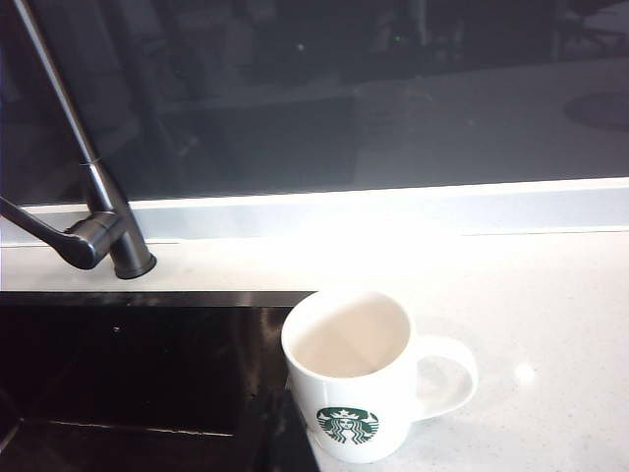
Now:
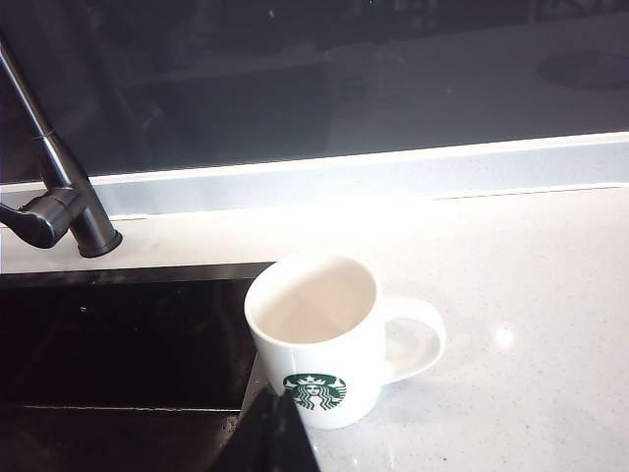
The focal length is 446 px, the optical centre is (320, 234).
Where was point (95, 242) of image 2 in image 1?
[131, 264]
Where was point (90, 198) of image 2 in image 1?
[129, 222]
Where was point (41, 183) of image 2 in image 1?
[84, 206]
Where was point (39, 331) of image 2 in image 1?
[75, 350]
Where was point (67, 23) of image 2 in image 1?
[118, 58]
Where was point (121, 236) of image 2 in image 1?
[155, 259]
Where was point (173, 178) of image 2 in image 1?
[208, 205]
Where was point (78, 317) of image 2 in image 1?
[109, 337]
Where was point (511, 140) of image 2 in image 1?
[540, 180]
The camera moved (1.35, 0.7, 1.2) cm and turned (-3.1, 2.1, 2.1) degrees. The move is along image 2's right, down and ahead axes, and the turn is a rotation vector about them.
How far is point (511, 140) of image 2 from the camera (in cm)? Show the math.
Same point in image 1: (540, 180)
Lens distortion: small
With the camera's turn undone = (540, 180) rotated by (3.1, -2.1, -2.1) degrees = (519, 149)
Disparity in y = 149 - 140 = 9 px, too small to triangulate
Depth ≈ 48.0 cm
